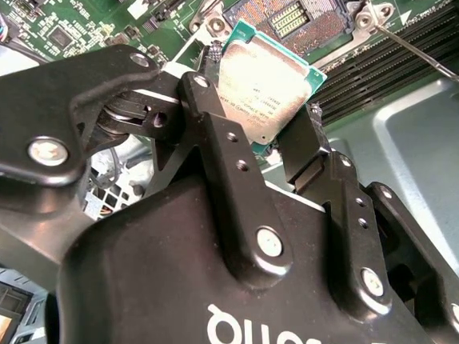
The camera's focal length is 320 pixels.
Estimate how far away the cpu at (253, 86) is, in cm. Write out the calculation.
Actual span: about 4.1 cm
Edge pixels: (221, 64), (294, 116)
Apparent span = sqrt((294 - 221)^2 + (116 - 64)^2) = 90 px
Depth = focal length * actual span / apparent span = 320 * 4.1 / 90 = 14.6 cm
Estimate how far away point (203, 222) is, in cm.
7.2
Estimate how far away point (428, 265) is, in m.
0.098
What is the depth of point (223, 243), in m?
0.069
